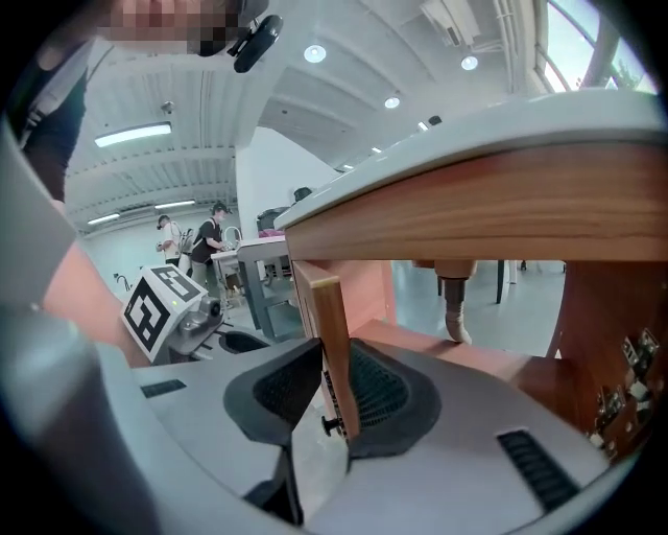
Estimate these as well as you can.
**Question:** What's the distance from my viewpoint to the point at (350, 175)?
[a] 7 cm
[b] 31 cm
[c] 15 cm
[d] 63 cm
**Answer:** c

**Question:** What's the distance from my viewpoint to the point at (299, 167)?
[a] 127 cm
[b] 387 cm
[c] 677 cm
[d] 222 cm
**Answer:** b

**Question:** What's the distance from my viewpoint to the point at (420, 343)?
[a] 129 cm
[b] 67 cm
[c] 35 cm
[d] 249 cm
**Answer:** c

**Question:** What's the distance from my viewpoint to the point at (359, 131)?
[a] 295 cm
[b] 1226 cm
[c] 601 cm
**Answer:** c

